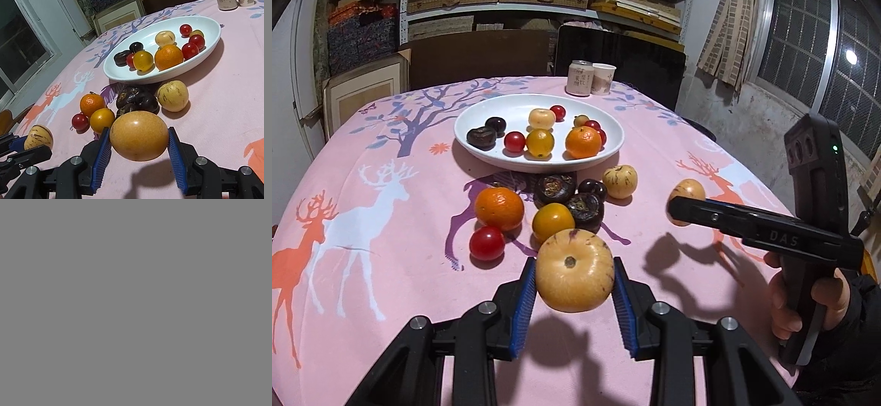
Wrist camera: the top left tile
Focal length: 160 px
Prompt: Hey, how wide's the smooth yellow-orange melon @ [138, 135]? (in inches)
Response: roughly 1.7 inches

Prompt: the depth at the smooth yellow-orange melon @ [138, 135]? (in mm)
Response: roughly 101 millimetres

